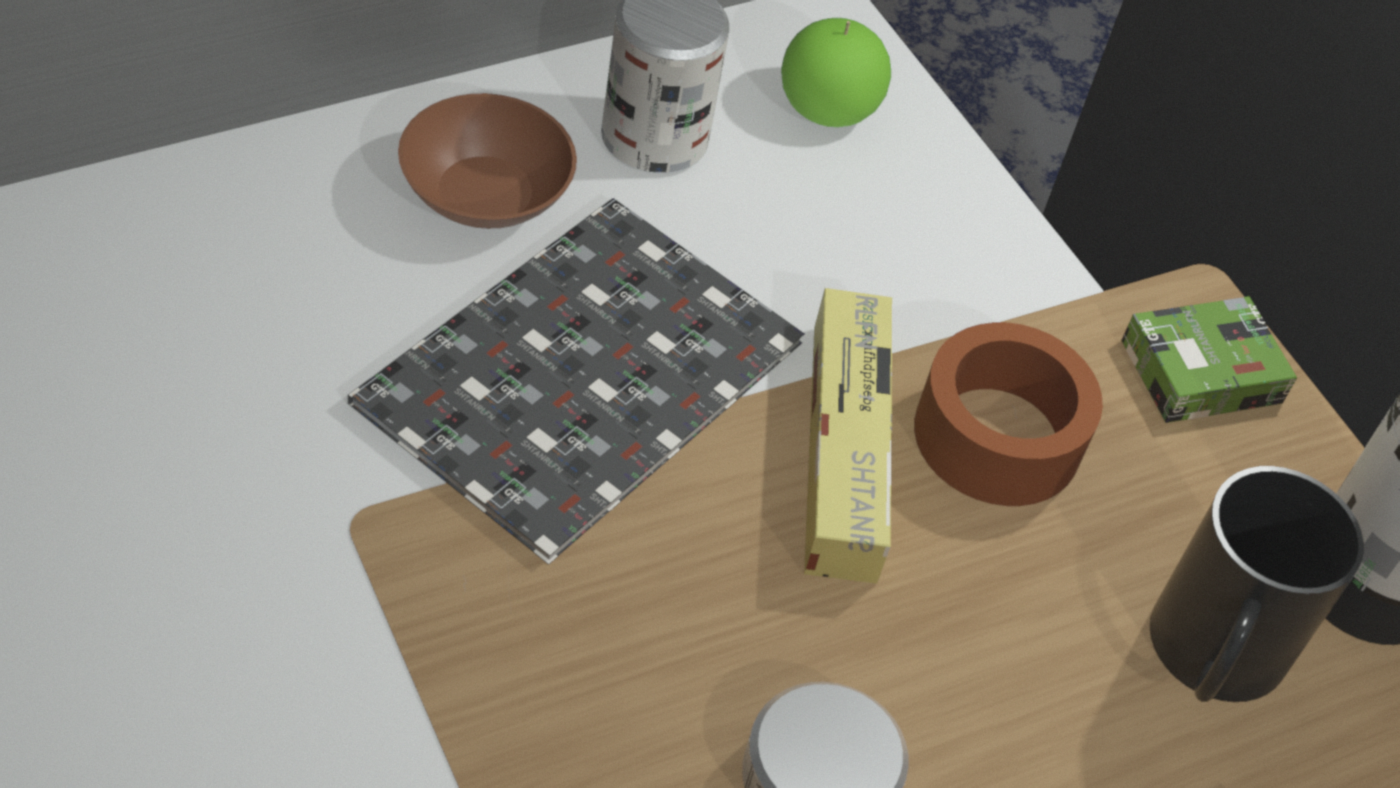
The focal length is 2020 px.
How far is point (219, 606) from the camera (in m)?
1.106
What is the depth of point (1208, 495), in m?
1.246
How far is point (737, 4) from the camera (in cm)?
148.1
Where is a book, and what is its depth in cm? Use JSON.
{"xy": [576, 377], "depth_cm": 122.6}
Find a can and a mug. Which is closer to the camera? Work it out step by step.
Can: pixel (663, 82), depth ≈ 129.2 cm
Mug: pixel (1243, 605), depth ≈ 107.7 cm
Comparison: 107.7 < 129.2
Closer: mug
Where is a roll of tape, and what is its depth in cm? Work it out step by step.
Position in the image: (1023, 376)
Edges: (971, 496), (1041, 331)
Apparent size = √((1041 - 971)² + (496 - 331)²) = 179 px
Physical size ≈ 11.5 cm
Distance from the camera = focal length × physical size / apparent size = 2020 × 11.5 / 179 = 129.8 cm
